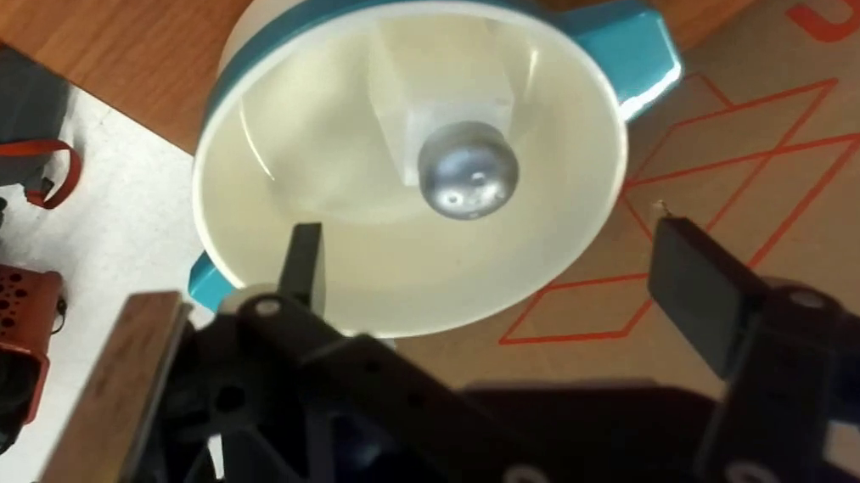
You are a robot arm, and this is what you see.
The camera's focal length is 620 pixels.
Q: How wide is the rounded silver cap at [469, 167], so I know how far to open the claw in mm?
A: 25 mm
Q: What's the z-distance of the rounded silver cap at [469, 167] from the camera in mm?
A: 151 mm
